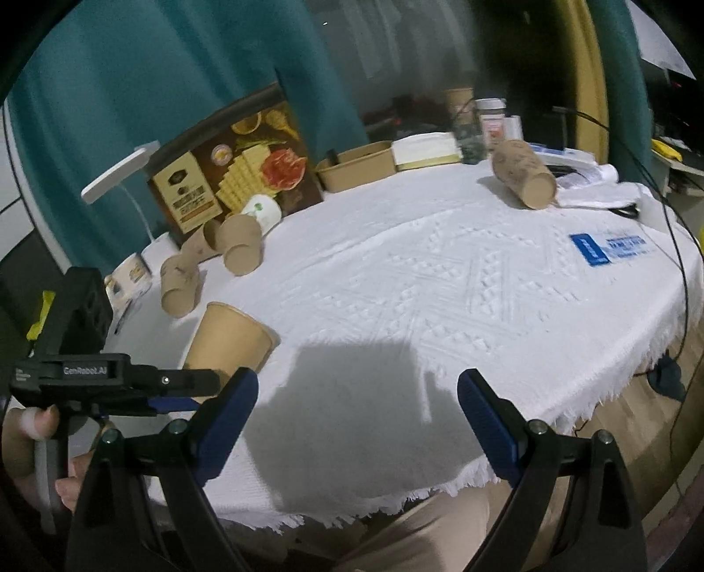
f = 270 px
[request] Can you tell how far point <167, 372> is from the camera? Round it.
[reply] Roughly 14 cm from the viewpoint.
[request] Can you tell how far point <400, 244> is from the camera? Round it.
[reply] Roughly 31 cm from the viewpoint.
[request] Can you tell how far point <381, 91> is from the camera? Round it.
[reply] Roughly 78 cm from the viewpoint.
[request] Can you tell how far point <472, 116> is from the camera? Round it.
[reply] Roughly 45 cm from the viewpoint.
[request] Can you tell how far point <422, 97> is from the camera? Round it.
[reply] Roughly 81 cm from the viewpoint.
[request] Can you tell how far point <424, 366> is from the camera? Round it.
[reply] Roughly 18 cm from the viewpoint.
